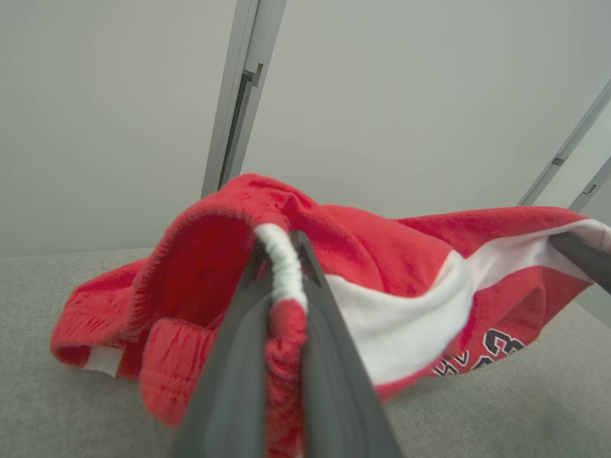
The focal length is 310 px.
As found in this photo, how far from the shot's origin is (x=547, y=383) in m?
0.312

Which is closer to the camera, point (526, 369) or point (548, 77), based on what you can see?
point (526, 369)

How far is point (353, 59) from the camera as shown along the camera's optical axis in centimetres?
49.8

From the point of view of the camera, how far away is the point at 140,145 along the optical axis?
433 mm

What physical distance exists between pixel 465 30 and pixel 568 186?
0.667 meters

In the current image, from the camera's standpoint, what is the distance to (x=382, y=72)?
1.755 ft

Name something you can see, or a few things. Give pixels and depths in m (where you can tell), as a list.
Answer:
- grey post [238, 95]: 0.456 m
- gathered white-and-red waistband [282, 266]

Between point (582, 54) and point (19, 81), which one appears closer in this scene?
point (19, 81)

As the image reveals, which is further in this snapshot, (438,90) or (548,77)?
(548,77)

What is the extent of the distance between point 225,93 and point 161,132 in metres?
0.109

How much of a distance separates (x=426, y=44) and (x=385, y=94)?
0.348ft

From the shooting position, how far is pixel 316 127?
1.789ft

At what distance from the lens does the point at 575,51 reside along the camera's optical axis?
0.708 metres

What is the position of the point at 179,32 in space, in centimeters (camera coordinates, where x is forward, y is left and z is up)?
(37.3, 15.9, 24.9)

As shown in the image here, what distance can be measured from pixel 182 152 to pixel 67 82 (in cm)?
16.5

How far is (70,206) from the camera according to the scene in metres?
0.436

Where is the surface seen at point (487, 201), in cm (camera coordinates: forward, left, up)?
(93.4, -53.4, 8.1)

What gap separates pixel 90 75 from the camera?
35.6cm
